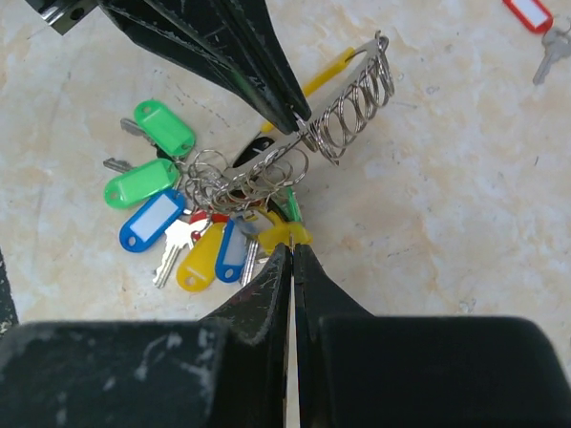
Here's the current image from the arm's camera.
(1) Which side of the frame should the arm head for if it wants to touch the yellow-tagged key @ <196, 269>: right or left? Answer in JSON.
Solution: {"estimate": "left"}
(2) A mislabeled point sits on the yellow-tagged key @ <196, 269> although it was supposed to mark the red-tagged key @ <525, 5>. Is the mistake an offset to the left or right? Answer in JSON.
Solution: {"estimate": "left"}
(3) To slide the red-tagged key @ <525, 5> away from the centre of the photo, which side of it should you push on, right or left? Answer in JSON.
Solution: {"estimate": "left"}
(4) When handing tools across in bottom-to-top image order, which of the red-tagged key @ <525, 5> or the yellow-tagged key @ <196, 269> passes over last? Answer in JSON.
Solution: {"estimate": "the red-tagged key"}
